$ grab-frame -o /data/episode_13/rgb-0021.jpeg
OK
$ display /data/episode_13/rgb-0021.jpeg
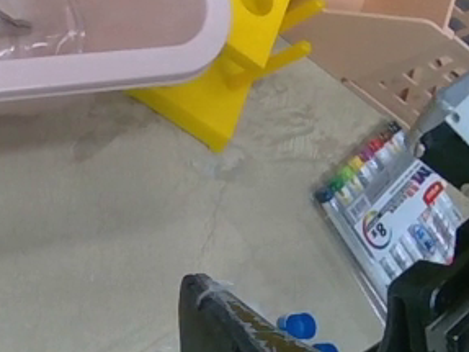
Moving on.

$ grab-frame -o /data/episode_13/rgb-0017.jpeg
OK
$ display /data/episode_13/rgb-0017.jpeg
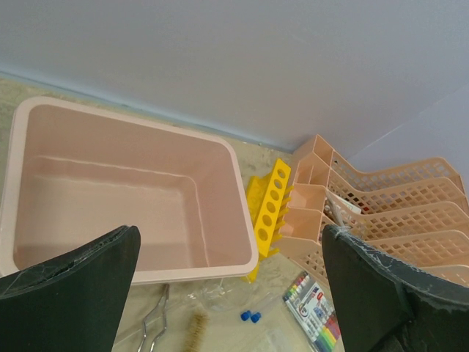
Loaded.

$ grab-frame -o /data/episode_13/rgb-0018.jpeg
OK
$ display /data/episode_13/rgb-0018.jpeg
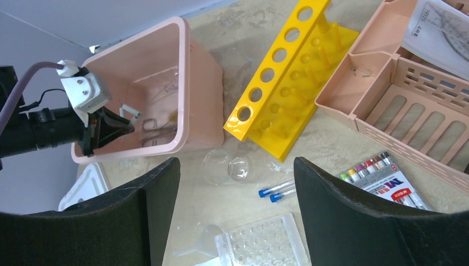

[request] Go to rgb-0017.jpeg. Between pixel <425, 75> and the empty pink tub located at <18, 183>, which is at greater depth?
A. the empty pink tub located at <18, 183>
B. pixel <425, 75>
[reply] B
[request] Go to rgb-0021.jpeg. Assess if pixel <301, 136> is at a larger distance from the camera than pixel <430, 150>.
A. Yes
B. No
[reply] A
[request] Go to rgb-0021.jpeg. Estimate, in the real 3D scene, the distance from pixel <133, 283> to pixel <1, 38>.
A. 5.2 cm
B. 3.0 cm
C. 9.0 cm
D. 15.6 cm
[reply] D
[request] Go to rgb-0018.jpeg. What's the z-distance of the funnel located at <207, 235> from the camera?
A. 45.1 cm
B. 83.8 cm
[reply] A
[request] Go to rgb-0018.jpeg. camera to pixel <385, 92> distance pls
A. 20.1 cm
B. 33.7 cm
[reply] B
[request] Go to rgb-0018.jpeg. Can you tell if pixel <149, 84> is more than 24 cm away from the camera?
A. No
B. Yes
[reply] B
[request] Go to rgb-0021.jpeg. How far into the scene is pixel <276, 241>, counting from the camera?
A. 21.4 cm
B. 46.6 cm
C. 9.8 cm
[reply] B
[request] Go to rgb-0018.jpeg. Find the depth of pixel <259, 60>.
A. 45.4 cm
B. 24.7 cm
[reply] A
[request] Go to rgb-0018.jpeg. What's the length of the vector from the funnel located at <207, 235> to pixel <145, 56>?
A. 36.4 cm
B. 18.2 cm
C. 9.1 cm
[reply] A
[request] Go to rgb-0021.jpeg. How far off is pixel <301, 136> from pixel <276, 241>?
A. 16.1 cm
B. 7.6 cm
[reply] B
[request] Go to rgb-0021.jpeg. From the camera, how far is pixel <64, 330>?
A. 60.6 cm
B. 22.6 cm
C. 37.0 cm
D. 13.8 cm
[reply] C
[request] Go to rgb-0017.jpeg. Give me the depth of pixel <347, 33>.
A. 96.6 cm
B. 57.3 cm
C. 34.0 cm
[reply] B
